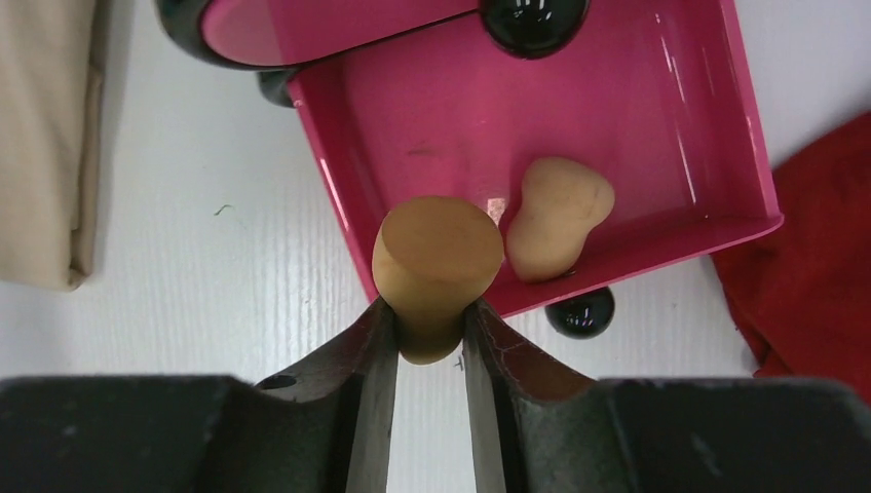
Assuming the fingertips can cover 20 centimetres in a straight line, is the black knob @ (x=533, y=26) close enough for them to reach? Answer yes or no.
Answer:
yes
Judging by the photo, is the beige cloth @ (x=49, y=67) left of the gripper fingertips or right of them?
Answer:
left
Is the gripper's fingertip position past the beige cloth @ (x=49, y=67) after moving 4 centimetres forward? Answer yes or no.
Answer:
no
